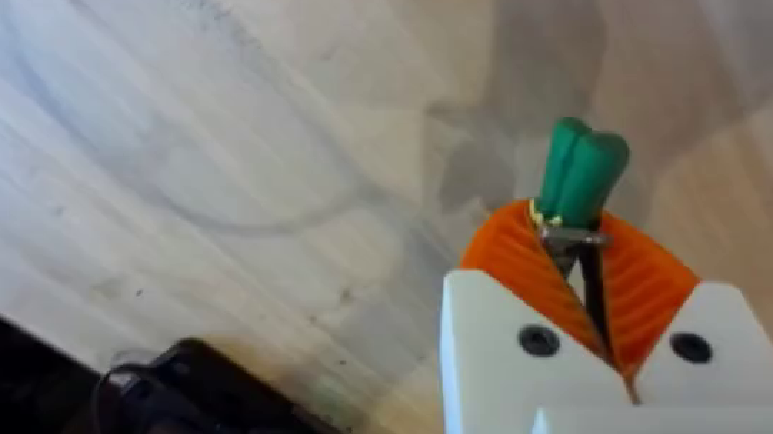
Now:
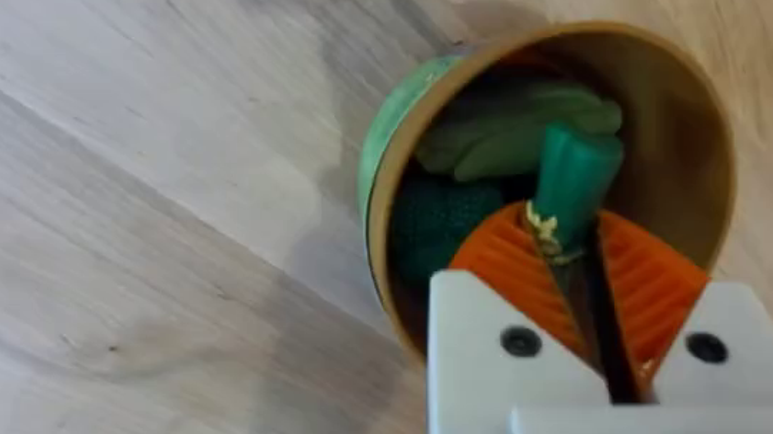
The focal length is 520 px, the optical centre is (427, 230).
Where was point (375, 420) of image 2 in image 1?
[668, 162]
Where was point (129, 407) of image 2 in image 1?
[413, 48]
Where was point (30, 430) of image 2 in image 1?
[310, 42]
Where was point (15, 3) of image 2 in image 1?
out of view
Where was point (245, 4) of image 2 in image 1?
out of view
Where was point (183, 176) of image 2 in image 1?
out of view
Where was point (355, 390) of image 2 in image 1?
[663, 113]
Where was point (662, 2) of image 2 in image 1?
out of view
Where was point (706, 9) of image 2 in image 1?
out of view
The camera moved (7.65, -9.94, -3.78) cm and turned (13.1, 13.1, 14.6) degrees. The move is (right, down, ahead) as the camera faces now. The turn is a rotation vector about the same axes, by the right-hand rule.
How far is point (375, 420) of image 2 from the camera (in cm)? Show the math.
Match in image 1: (668, 162)
Lens distortion: small
With the camera's turn undone = (668, 162) rotated by (-13.1, -13.1, -14.6) degrees = (526, 242)
Shift in y = 242 − 420 = -178 px
Pixels from centre = 242 − 230 = 12 px
Depth = (focal length × move down − pixels from centre × move ahead) / shift = (520 × (-9.94) − 12 × (-3.78)) / (-178) = (-5168.8 − (-45.36)) / (-178) = -5123.44 / (-178) = 28.8 cm
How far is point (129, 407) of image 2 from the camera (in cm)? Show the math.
Match in image 1: (413, 48)
Lens distortion: small
With the camera's turn undone = (413, 48) rotated by (-13.1, -13.1, -14.6) degrees = (265, 192)
Shift in y = 192 − 407 = -215 px
Pixels from centre = 192 − 230 = -38 px
Depth = (focal length × move down − pixels from centre × move ahead) / shift = (520 × (-9.94) − (-38) × (-3.78)) / (-215) = (-5168.8 − 143.64) / (-215) = -5312.44 / (-215) = 24.7 cm
